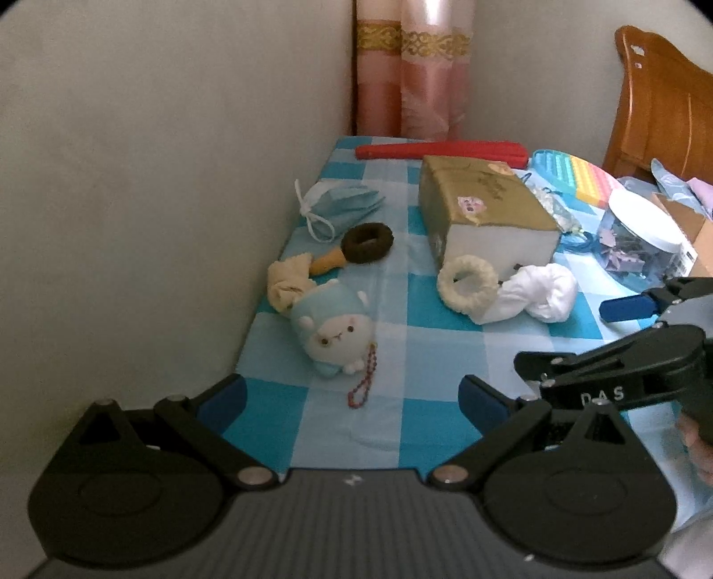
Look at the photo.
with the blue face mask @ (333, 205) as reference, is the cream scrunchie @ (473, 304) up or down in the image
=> Down
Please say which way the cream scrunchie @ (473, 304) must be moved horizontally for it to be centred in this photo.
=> Left
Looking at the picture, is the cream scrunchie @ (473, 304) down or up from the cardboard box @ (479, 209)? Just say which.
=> Down
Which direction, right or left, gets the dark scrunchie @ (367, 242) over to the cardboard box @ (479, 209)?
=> Right
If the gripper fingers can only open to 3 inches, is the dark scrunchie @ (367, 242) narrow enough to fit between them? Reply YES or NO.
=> YES
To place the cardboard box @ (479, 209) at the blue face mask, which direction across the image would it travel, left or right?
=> Left
